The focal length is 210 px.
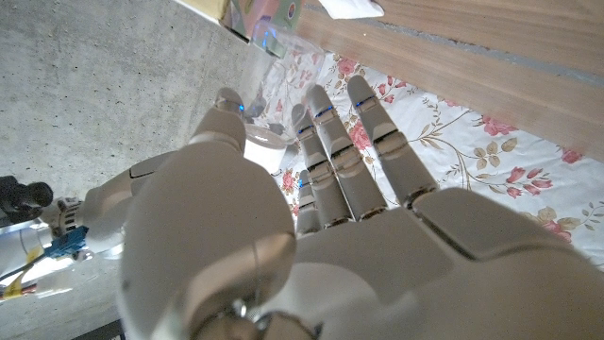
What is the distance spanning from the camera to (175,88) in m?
0.727

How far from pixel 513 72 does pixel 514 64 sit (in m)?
0.016

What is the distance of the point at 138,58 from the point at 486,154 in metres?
0.914

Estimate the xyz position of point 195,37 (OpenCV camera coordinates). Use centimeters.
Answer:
(-33.5, -41.6, 68.9)

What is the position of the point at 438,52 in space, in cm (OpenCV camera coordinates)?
(17.5, -14.1, 26.1)

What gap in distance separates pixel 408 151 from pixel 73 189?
986 millimetres

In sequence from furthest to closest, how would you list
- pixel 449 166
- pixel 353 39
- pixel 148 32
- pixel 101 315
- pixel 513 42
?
pixel 101 315 > pixel 148 32 > pixel 449 166 > pixel 353 39 > pixel 513 42

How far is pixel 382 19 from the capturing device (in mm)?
259

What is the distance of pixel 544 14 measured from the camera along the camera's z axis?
13.6 cm

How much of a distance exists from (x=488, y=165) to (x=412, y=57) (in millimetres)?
262

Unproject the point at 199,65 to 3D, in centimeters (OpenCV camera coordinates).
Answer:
(-34.7, -35.6, 74.1)

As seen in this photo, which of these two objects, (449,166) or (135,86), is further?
(135,86)

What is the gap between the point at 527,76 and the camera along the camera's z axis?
0.689 ft

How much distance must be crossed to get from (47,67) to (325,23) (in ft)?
2.248

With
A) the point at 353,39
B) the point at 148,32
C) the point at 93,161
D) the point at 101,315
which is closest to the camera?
the point at 353,39

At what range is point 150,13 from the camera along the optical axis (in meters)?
0.591

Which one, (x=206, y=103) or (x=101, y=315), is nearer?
(x=206, y=103)

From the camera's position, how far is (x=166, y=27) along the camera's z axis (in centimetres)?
63.0

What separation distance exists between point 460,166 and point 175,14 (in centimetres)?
84.3

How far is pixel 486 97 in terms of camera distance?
319 millimetres

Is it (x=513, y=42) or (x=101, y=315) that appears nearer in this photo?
(x=513, y=42)

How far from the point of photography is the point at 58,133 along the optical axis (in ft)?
1.952

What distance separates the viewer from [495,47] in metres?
0.193
